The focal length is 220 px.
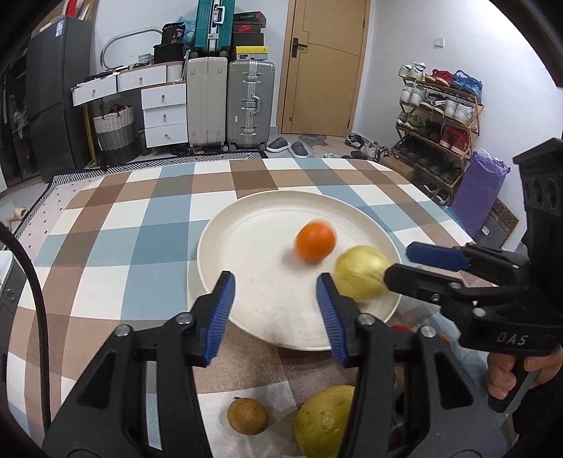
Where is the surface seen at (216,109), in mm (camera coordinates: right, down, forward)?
(-520, -979, 1675)

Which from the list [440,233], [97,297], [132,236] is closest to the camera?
[97,297]

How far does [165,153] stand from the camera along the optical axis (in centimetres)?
178.2

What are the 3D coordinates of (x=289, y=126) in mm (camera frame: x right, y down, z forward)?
(167, -1151, 2462)

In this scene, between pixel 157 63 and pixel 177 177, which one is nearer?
pixel 177 177

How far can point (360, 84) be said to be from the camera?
2.26 metres

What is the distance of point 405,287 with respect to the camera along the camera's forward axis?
0.14 metres

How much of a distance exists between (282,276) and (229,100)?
1.83 meters

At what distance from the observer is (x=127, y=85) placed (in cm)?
125.3

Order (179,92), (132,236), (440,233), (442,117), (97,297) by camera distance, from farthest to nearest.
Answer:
(179,92) > (442,117) > (440,233) > (132,236) > (97,297)

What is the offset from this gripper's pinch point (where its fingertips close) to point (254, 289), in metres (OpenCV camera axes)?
(-0.021, 0.034, 0.080)

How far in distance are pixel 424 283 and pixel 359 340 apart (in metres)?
0.10

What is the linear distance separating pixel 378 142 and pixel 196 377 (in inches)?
108.25

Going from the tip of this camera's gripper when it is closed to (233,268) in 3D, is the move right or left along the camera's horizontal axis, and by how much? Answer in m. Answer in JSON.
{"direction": "left", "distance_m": 0.046}

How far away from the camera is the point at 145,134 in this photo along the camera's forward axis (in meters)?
1.68

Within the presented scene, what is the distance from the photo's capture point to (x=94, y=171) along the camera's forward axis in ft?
4.79

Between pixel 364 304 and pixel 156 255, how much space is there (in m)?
0.24

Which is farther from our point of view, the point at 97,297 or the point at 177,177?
the point at 177,177

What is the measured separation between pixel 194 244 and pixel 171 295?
3.07 inches

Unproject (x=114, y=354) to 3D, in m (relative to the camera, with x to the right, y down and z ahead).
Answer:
(-0.056, 0.046, 0.048)

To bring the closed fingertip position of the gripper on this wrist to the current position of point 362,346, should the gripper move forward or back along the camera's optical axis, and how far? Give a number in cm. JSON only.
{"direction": "back", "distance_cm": 6.5}

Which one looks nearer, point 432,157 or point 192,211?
point 192,211

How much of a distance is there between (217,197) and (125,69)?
6.876 ft

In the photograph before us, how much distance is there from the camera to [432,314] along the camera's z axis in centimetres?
19.3

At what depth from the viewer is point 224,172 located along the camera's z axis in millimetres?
418

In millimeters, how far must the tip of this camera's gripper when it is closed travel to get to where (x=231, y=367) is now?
96

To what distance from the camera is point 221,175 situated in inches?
15.93
